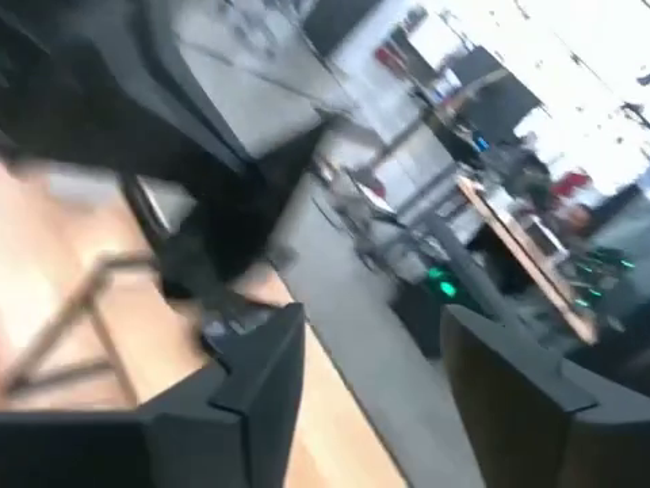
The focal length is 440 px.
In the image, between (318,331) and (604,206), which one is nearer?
(318,331)

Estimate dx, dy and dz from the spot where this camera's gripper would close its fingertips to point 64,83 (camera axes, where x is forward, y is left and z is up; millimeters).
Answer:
(14, 84, 64)

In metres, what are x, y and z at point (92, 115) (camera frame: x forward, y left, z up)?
(0.130, 0.068, 0.037)

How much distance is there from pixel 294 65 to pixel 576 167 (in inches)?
112.70

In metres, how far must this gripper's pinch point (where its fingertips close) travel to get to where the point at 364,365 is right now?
2.242

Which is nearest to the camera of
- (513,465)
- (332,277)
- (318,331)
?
(513,465)

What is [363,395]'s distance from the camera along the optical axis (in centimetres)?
209.6

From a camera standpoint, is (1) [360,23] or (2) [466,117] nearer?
(2) [466,117]

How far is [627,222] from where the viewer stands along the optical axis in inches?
134.66

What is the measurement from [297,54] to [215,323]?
4.896 meters

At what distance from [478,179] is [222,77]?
2.082 meters

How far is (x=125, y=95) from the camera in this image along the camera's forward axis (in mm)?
128

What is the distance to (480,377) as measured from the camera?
0.277ft

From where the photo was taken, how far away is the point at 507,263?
2968 mm

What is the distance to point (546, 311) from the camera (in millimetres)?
2742

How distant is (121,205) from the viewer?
572 millimetres

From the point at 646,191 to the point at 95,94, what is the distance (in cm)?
409.7

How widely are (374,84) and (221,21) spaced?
62.75 inches

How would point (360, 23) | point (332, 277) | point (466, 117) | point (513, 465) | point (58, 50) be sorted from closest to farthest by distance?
point (513, 465)
point (58, 50)
point (332, 277)
point (466, 117)
point (360, 23)

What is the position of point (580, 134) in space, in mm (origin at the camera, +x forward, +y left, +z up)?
(3509, -2048, 873)

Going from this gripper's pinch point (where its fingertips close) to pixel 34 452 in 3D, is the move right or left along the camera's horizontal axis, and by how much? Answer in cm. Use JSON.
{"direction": "left", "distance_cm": 3.6}

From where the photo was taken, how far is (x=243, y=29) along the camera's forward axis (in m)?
4.355

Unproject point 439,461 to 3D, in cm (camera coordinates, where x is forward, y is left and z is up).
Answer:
(217.1, -56.9, -107.8)

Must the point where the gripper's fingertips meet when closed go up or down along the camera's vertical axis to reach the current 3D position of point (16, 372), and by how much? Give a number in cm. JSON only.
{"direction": "down", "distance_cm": 8.7}

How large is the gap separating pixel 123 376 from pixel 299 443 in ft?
0.460

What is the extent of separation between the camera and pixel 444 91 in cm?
345.0

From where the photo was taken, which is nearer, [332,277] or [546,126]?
[332,277]
